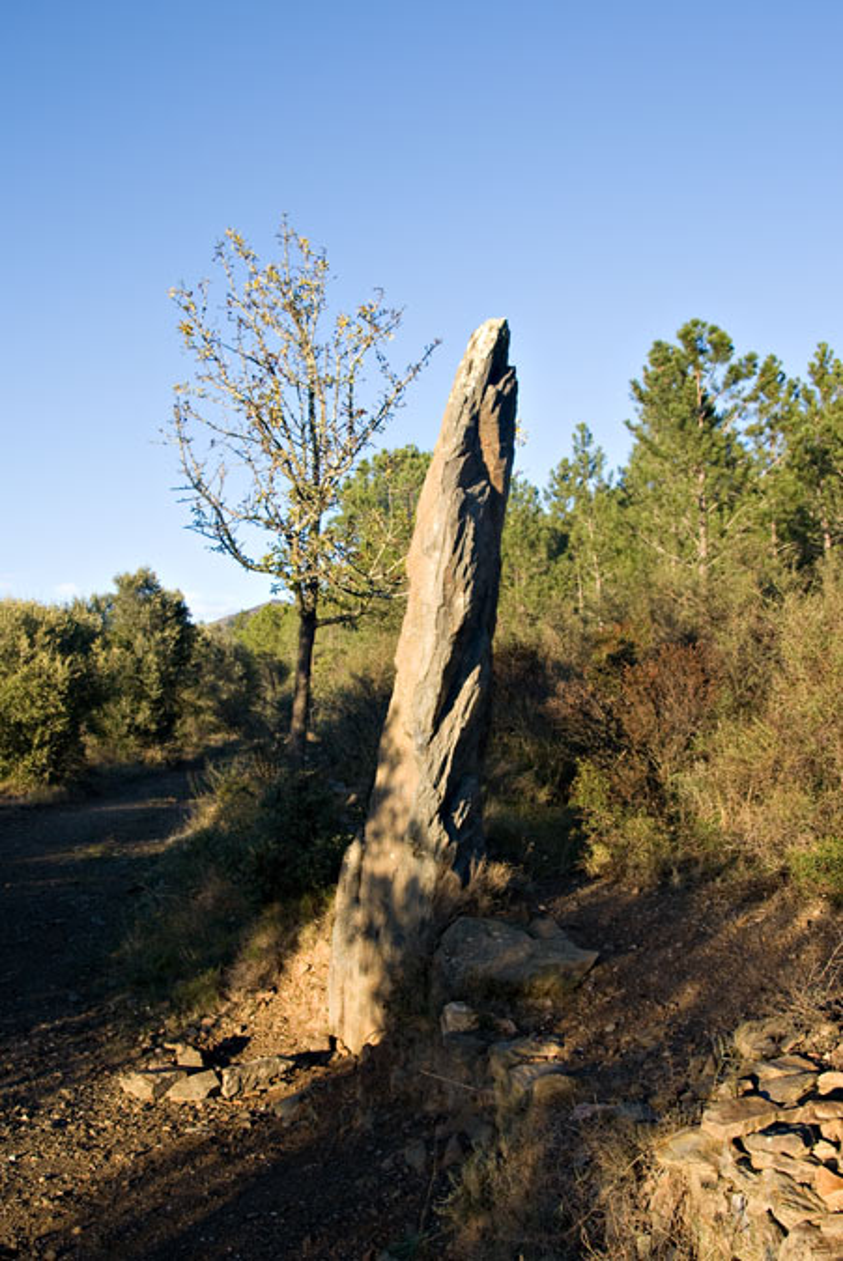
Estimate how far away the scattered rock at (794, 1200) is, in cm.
364.5
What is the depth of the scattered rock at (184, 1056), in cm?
773.8
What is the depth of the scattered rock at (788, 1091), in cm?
429.3
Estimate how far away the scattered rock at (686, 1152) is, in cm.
412.1
